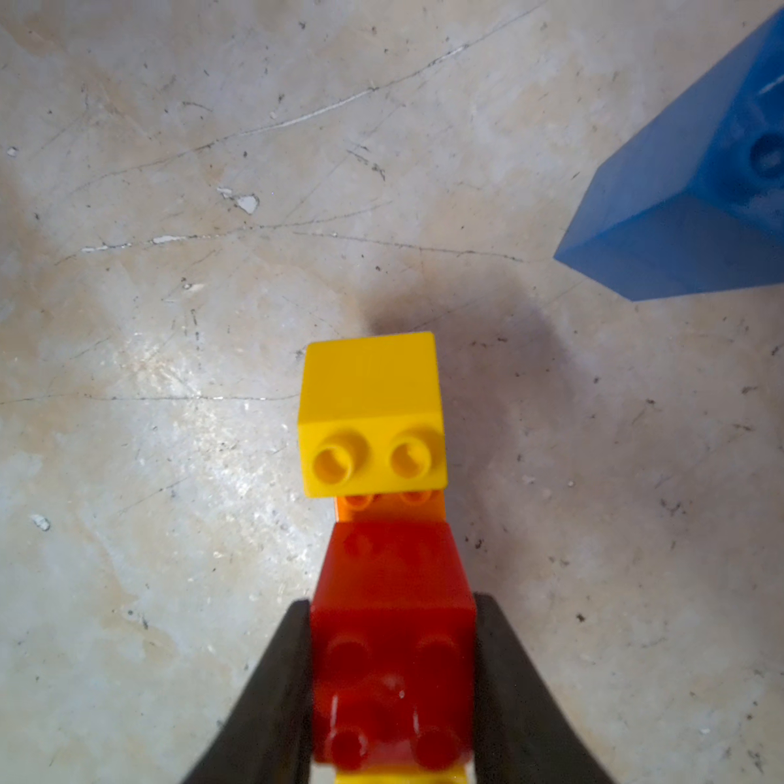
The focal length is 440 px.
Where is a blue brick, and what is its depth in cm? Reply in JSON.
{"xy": [743, 194], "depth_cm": 7.8}
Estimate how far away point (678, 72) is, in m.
0.145
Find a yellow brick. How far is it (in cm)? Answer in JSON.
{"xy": [372, 417], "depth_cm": 9.3}
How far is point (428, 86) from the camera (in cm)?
15.0
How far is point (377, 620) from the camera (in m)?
0.078
